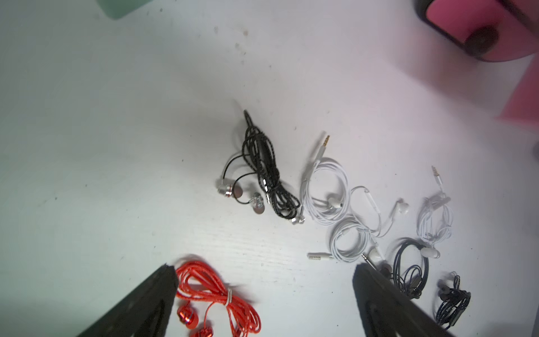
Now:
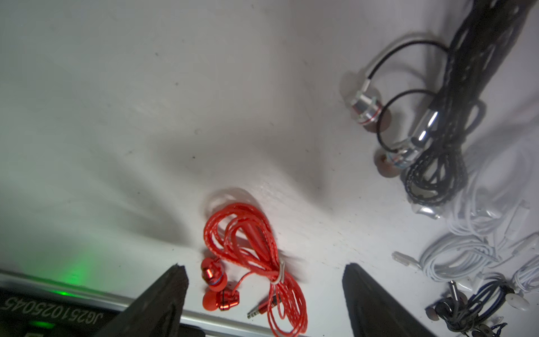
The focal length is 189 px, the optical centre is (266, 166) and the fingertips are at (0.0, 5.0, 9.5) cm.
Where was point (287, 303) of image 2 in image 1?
[241, 318]
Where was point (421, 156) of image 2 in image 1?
[268, 195]
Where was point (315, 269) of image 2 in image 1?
[259, 288]
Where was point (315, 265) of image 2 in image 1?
[257, 285]
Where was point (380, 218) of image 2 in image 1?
[280, 236]
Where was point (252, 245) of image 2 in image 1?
[205, 285]
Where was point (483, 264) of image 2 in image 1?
[368, 237]
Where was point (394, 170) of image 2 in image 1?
[259, 209]
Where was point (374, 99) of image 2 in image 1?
[226, 185]
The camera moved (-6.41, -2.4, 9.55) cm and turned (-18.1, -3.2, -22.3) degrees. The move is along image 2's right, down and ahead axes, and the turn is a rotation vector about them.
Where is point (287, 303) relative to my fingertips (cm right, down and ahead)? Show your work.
In image 1: (241, 318)
Lens distortion: small
With the camera's turn undone = (241, 318) rotated by (18.1, 3.2, 22.3) degrees = (219, 223)
Shift in y = 223 - 303 = -80 px
Pixels from centre = 223 - 166 = 57 px
Depth = (focal length · move down - pixels from centre · move ahead) / shift = (189 · (-2.4) - 57 · 9.55) / (-80) = (-453.6 - 544.35) / (-80) = -997.95 / (-80) = 12.5 cm
Right of the camera ≈ 1.4 cm
Down from the camera ≈ 8.5 cm
From the fingertips = (right, down, depth) - fingertips = (1.4, 8.5, 12.5) - (0.0, 5.0, 9.5) = (1.4, 3.5, 3.0) cm
Between the fingers? no
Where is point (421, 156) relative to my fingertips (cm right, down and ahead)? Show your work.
In image 1: (268, 195)
Lens distortion: small
With the camera's turn undone = (268, 195) rotated by (18.1, 3.2, 22.3) degrees = (279, 137)
Shift in x = 279 - 421 = -142 px
Pixels from centre = 279 - 266 = 13 px
Depth = (focal length · move right - pixels from centre · move ahead) / shift = (189 · (-6.41) - 13 · 9.55) / (-142) = (-1211.49 - 124.15) / (-142) = -1335.64 / (-142) = 9.4 cm
Right of the camera = (x - centre x) · depth / focal length = (421 - 266) · 9.4 / 189 = 7.7 cm
Down from the camera = (y - centre y) · depth / focal length = (156 - 166) · 9.4 / 189 = -0.5 cm
From the fingertips = (right, down, depth) - fingertips = (7.7, -0.5, 9.4) - (0.0, 5.0, 9.5) = (7.7, -5.5, -0.1) cm
Between the fingers? no
